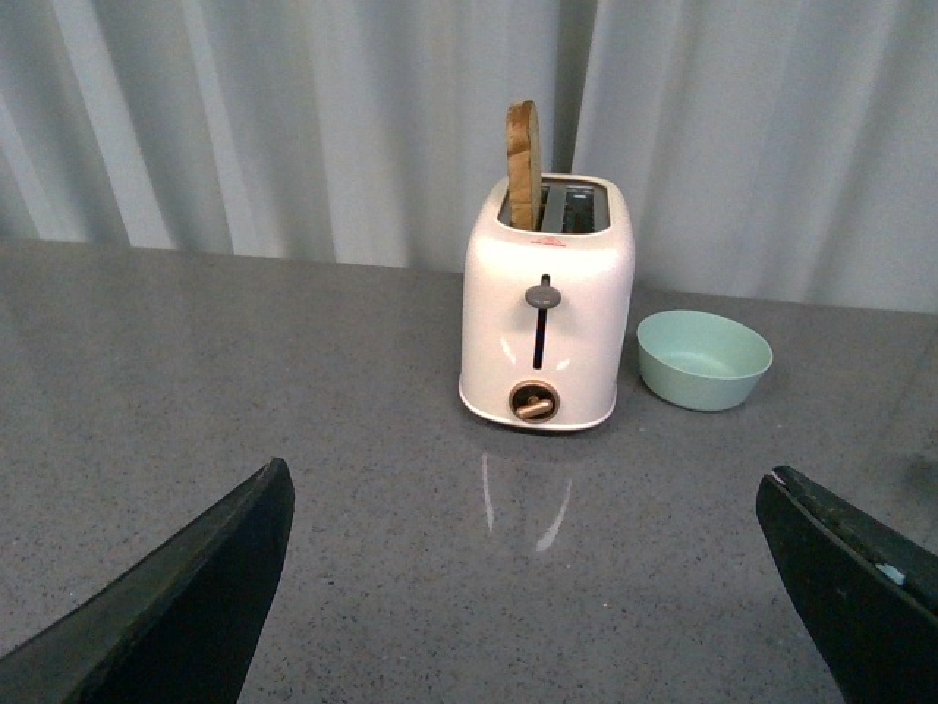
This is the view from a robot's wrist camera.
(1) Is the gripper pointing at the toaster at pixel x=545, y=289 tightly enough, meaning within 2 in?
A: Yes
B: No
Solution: B
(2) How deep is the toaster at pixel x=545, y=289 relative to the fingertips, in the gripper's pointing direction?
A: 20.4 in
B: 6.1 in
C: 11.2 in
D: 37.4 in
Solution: C
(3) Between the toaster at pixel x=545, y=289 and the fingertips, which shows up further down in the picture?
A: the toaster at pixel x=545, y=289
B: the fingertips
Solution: B
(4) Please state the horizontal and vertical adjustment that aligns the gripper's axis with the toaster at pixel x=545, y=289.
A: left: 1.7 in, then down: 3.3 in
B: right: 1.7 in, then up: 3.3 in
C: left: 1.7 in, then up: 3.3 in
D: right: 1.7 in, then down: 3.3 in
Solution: D
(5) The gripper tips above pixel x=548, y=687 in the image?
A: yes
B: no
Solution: A
